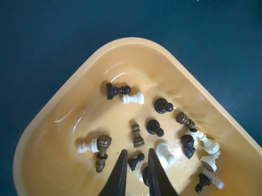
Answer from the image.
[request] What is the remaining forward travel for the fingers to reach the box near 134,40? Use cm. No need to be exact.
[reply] about 4 cm
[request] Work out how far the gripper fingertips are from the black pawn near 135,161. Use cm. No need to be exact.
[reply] about 6 cm
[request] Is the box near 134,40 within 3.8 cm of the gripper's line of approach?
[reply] no
